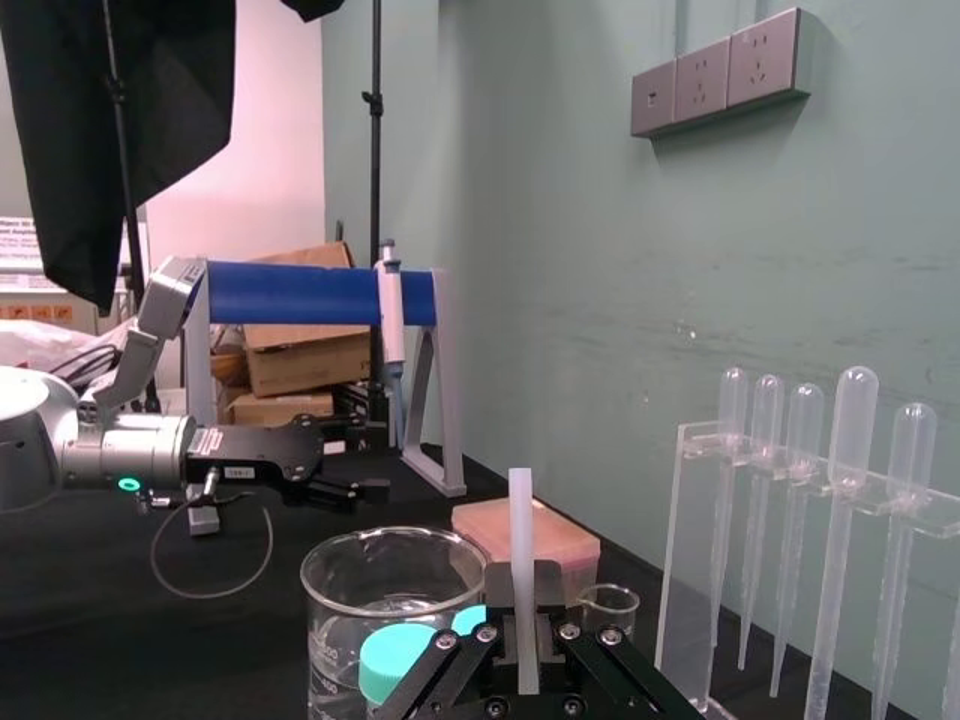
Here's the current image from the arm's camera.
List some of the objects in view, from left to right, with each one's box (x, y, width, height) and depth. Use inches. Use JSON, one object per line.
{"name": "cardboard box", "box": [231, 392, 102, 36], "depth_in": 70.4}
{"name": "cardboard box", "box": [244, 243, 125, 155], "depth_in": 73.8}
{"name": "glass beaker", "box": [300, 526, 186, 194], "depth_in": 12.9}
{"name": "pink plastic box", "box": [452, 498, 148, 108], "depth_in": 19.3}
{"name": "small glass beaker", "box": [578, 584, 61, 55], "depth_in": 16.7}
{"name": "grey wall socket", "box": [632, 8, 184, 130], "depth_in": 26.5}
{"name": "clear test tube rack", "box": [656, 422, 304, 298], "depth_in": 13.7}
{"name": "clear plastic pipette", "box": [711, 368, 37, 278], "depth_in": 12.2}
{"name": "clear plastic pipette", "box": [738, 375, 46, 295], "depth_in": 11.3}
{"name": "clear plastic pipette", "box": [770, 384, 55, 314], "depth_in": 10.5}
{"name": "clear plastic pipette", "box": [804, 366, 75, 354], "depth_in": 9.5}
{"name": "white micropipette", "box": [872, 404, 66, 316], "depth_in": 8.9}

